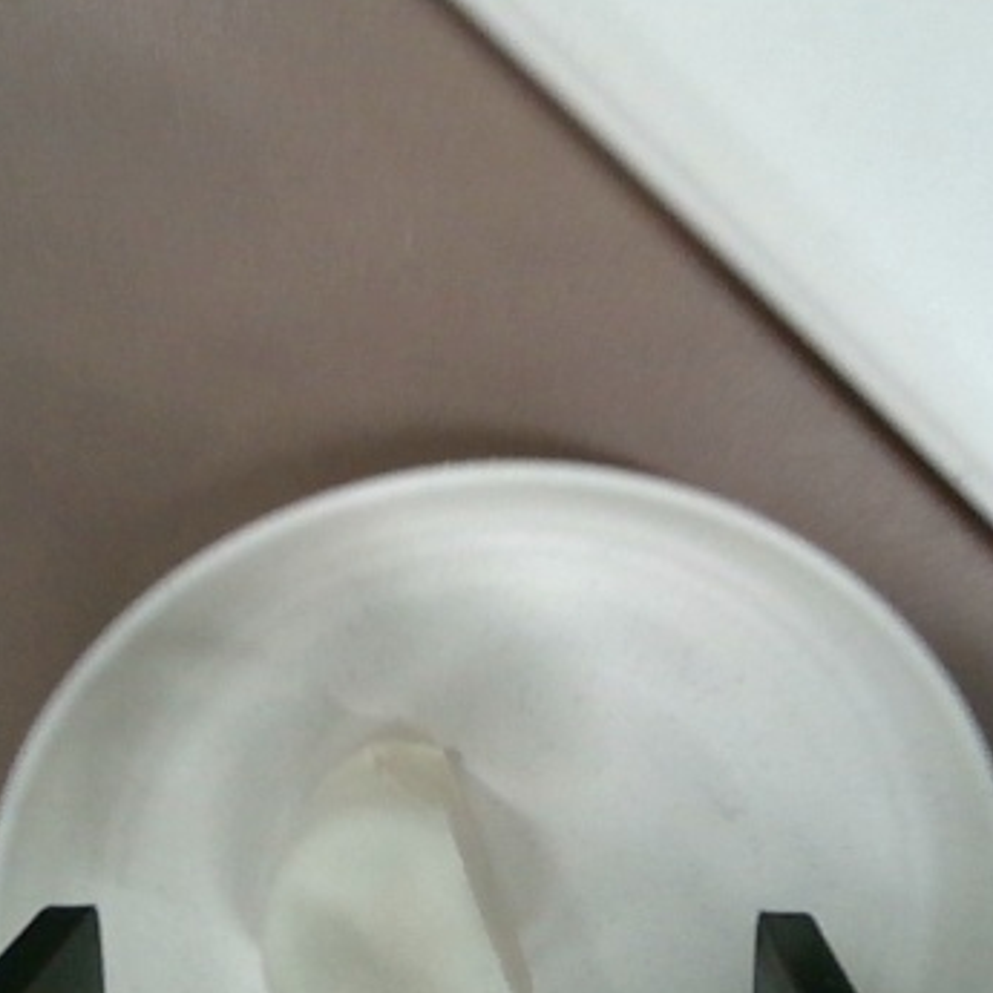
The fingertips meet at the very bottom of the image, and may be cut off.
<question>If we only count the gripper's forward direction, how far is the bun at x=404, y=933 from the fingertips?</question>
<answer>Approximately 3.9 centimetres</answer>
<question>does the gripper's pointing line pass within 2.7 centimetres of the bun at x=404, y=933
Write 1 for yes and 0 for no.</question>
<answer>1</answer>
